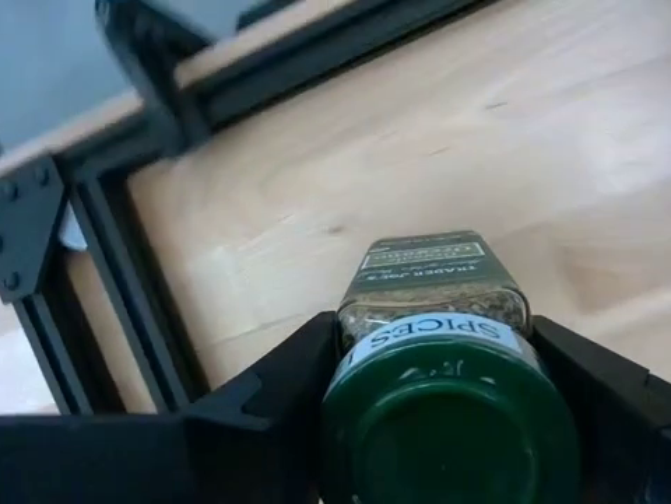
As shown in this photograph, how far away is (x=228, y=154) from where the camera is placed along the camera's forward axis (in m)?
0.236

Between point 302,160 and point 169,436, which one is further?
point 302,160

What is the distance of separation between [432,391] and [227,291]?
19.2 cm

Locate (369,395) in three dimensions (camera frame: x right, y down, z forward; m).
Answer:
(0.005, 0.022, 0.070)

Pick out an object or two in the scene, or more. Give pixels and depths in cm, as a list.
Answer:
- green lid [450, 429]: 6.7 cm
- black frame rail [109, 280]: 23.7 cm
- small green-lidded spice jar [432, 303]: 8.8 cm

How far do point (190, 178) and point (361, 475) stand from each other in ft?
0.668

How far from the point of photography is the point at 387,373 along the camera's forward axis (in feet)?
0.228

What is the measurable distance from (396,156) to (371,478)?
6.59 inches

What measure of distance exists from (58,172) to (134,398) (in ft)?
0.419

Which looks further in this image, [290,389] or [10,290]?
[10,290]

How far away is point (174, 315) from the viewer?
25.0 cm

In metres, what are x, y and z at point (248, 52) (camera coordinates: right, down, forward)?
(-0.040, -0.093, 0.217)

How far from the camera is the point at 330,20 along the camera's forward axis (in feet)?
0.670

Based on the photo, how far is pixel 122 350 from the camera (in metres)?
0.265

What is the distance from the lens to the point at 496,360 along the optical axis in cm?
6.6

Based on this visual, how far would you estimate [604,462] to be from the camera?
6.8 centimetres

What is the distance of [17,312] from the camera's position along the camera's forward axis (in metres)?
0.253

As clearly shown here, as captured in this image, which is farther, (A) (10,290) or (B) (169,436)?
(A) (10,290)
